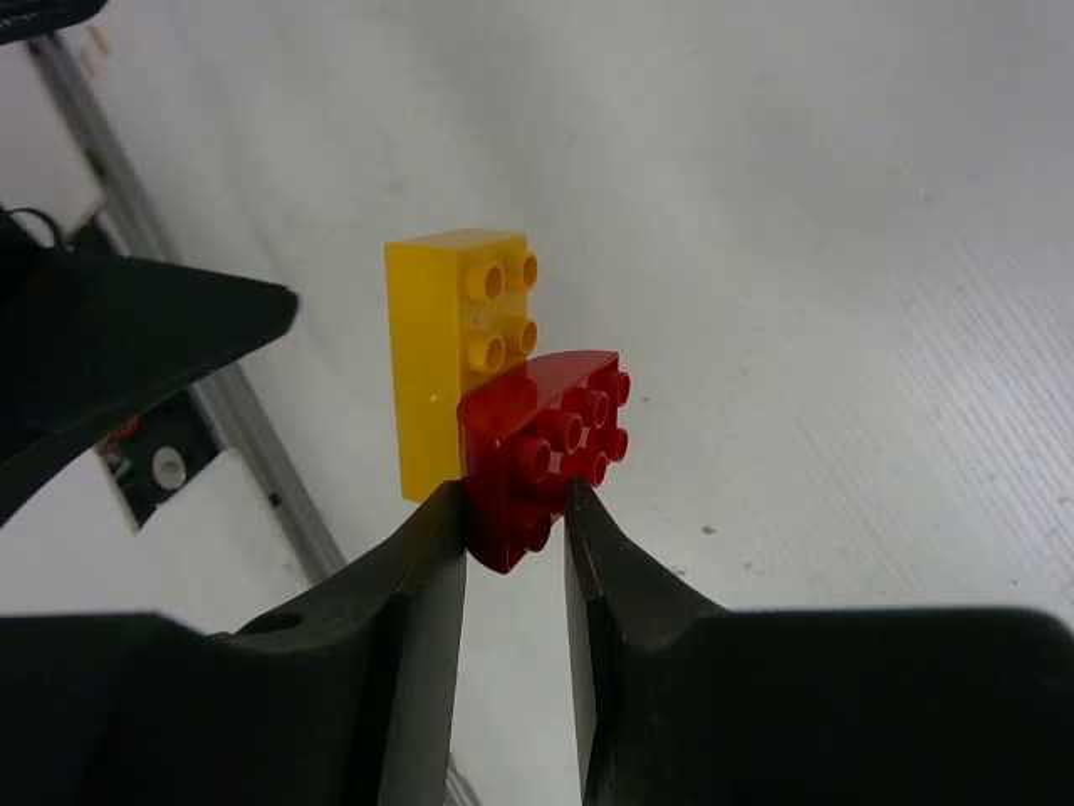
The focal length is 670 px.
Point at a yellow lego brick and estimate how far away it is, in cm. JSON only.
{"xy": [460, 284], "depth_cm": 14.0}
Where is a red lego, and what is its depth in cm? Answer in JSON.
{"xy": [539, 427], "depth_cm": 14.7}
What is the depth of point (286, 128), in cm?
40.0
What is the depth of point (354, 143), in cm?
38.1
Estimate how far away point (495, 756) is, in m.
0.383
